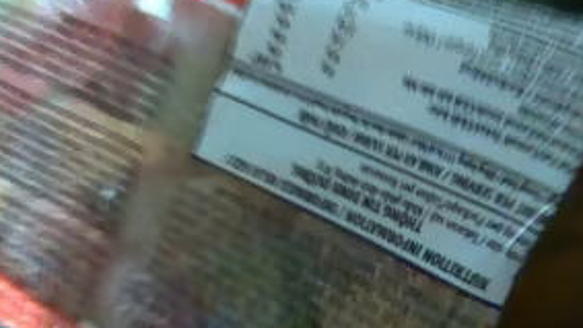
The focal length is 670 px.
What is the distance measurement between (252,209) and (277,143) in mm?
10

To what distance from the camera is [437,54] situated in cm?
9.5

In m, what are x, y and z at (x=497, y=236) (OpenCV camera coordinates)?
(0.025, 0.009, 0.087)

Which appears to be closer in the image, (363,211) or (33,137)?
(363,211)

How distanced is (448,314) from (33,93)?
3.07 inches

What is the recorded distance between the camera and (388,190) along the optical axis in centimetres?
9.2

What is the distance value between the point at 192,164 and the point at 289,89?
0.062 ft

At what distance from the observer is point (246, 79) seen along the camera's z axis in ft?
0.33

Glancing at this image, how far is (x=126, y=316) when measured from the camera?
103mm

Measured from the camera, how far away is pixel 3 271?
108mm

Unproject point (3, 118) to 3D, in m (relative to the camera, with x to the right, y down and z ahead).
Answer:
(-0.051, -0.008, 0.115)

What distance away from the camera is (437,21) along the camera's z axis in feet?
0.32

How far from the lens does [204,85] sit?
4.11 inches

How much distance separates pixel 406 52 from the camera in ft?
0.31

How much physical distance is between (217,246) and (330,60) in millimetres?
32

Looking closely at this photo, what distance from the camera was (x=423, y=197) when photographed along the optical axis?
90 millimetres

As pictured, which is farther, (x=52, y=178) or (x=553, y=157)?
(x=52, y=178)

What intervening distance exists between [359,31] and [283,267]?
1.38 inches

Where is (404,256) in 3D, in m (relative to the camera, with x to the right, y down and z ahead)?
(0.015, 0.012, 0.090)

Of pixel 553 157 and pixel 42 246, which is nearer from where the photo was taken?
pixel 553 157
